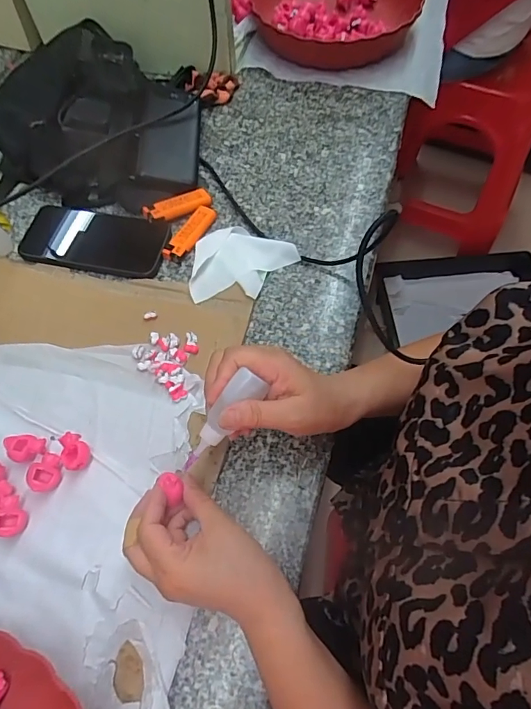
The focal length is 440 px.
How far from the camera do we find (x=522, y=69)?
1062mm

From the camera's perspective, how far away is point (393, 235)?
53.97 inches

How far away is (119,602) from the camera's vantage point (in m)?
0.332

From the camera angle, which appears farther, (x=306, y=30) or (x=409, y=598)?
(x=306, y=30)

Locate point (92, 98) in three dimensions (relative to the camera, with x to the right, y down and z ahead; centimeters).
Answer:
(-20.9, -30.9, 54.3)

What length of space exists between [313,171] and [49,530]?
19.52 inches

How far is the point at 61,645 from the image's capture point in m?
0.321

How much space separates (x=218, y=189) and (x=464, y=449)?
0.435 meters

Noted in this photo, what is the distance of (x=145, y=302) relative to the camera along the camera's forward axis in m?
0.472

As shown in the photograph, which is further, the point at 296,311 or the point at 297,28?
the point at 297,28

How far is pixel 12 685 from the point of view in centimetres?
30.7

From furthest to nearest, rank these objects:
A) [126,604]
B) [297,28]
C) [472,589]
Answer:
[297,28], [126,604], [472,589]

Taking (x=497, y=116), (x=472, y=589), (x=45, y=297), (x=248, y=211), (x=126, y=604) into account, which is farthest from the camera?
(x=497, y=116)

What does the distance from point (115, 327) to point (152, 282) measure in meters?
0.070

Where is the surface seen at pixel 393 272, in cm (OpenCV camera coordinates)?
(37.6, -24.2, 133.2)

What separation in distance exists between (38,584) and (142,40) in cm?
70.1

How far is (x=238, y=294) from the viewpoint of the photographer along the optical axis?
1.566 feet

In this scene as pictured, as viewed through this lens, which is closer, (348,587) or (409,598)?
(409,598)

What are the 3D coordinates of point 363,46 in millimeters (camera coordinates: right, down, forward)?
(133, -421, 627)

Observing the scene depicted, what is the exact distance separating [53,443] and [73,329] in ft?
0.394

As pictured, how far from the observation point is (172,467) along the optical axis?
1.251ft

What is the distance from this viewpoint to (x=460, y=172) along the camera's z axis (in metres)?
1.638

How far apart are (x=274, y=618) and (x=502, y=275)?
4.526 ft
